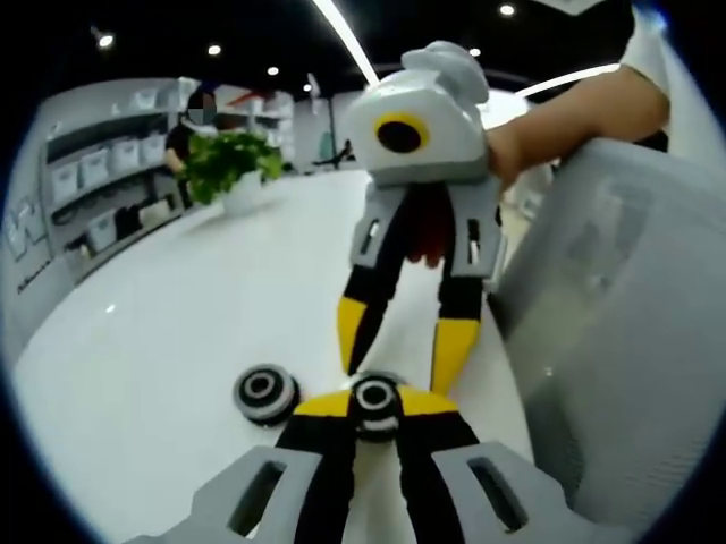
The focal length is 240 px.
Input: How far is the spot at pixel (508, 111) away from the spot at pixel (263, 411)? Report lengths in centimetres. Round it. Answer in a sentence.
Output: The spot at pixel (508, 111) and the spot at pixel (263, 411) are 572 centimetres apart.
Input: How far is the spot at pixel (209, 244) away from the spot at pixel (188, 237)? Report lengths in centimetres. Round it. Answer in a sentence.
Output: The spot at pixel (209, 244) and the spot at pixel (188, 237) are 19 centimetres apart.
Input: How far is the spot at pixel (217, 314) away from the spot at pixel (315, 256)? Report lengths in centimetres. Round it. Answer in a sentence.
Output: The spot at pixel (217, 314) and the spot at pixel (315, 256) are 16 centimetres apart.
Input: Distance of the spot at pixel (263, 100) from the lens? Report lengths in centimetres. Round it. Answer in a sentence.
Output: The spot at pixel (263, 100) is at a depth of 287 centimetres.
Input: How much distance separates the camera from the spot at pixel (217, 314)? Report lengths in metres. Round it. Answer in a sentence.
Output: The camera is separated from the spot at pixel (217, 314) by 0.23 metres.
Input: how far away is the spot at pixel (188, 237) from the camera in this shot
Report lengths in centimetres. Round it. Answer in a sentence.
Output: The spot at pixel (188, 237) has a depth from the camera of 54 centimetres.
